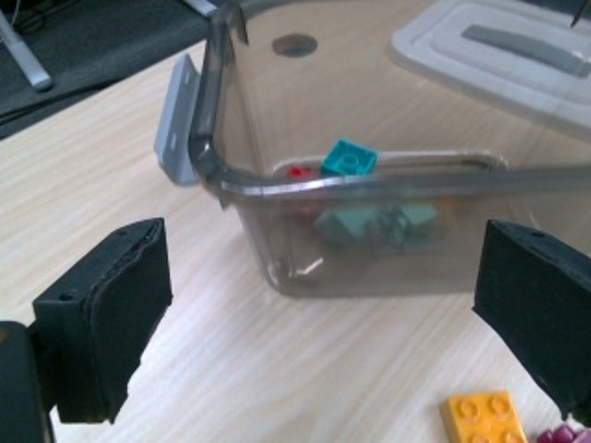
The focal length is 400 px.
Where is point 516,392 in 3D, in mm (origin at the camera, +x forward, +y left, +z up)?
(226, -124, -96)

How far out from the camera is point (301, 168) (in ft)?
1.08

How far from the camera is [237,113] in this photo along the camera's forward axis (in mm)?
235

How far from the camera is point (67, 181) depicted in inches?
13.06

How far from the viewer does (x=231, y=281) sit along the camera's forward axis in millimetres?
271

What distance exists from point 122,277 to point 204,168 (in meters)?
0.09

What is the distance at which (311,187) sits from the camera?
0.15m

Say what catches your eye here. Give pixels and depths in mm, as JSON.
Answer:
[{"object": "bin", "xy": [453, 176], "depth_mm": 150}]

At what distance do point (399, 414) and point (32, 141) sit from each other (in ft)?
1.24

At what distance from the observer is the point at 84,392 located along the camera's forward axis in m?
0.07

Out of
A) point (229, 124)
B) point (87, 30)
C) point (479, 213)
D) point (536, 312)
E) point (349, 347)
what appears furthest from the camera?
point (87, 30)

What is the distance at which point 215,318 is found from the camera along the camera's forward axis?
256mm

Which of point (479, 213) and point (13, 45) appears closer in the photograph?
point (479, 213)

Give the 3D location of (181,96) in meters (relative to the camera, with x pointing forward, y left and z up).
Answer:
(0.215, 0.062, 0.067)

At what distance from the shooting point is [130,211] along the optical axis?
0.31 metres

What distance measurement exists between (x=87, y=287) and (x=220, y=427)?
18.4cm

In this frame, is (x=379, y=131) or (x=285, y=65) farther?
(x=379, y=131)

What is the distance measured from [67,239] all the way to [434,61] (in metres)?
0.30
